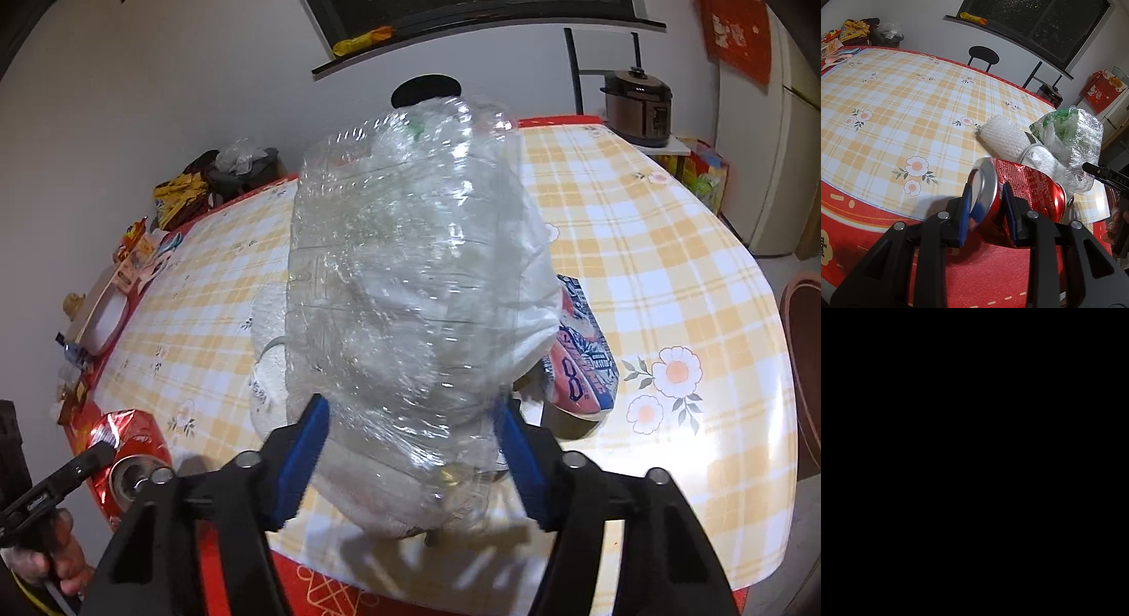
Where along the depth axis is the bottle near 1070,135, counting from the camera? Measure in inches. Return JSON.
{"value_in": 10.2}
From where this photo was taken, how far away is the white foam roll near 1001,138? Measure in inches. Return JSON.
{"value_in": 11.1}
The surface at 989,93 is how far from the camera? Measure in inches. Return JSON.
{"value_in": 18.3}
Is the crushed red soda can near 1025,185 less than 3.4 inches from the camera? Return JSON.
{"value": false}
How far back from the lens is the table near 892,107? Measure in inches. Return JSON.
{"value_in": 11.0}
Quick one: depth of the surface at 1092,178? Measure in inches. Return JSON.
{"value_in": 9.2}
Please report the distance between the lens and the black stool near 983,56. Measure in inches. Return JSON.
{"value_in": 36.8}
